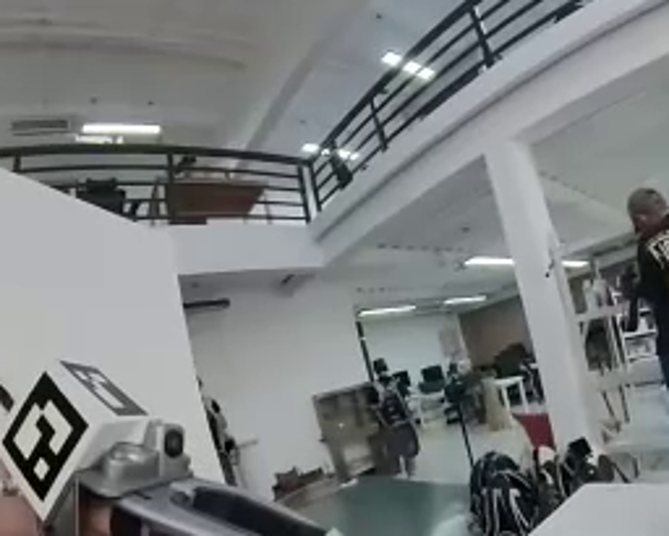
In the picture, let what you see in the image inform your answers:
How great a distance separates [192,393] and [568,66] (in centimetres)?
272.8

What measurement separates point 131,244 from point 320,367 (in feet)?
11.52

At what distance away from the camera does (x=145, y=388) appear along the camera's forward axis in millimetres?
1898

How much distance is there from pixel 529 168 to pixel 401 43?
4.09 metres

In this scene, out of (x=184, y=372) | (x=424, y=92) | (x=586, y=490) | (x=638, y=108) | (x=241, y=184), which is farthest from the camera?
(x=241, y=184)

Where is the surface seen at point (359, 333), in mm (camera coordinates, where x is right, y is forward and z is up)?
(321, 5502, -886)

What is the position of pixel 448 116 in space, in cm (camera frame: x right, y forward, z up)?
(73.7, 276.1, 109.4)

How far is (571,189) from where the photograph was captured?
3742 millimetres

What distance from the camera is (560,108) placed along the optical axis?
2106 millimetres

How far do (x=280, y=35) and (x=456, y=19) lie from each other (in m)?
2.99

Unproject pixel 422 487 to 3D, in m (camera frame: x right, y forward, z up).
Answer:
(0.752, 3.374, -2.106)

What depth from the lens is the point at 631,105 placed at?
2460 mm

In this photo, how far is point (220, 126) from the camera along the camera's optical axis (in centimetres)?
731.1

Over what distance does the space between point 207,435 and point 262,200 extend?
11.105 feet

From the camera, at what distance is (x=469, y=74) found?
3.00m

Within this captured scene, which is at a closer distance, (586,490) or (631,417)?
(586,490)

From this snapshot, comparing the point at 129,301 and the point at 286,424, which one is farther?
the point at 286,424

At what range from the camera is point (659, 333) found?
1.34 m

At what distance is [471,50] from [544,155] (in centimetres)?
106.4

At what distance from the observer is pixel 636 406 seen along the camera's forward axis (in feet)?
7.50

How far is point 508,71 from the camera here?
230.2cm

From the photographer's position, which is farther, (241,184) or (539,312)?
(241,184)

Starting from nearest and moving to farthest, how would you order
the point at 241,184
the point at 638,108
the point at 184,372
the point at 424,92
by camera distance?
the point at 184,372
the point at 638,108
the point at 424,92
the point at 241,184
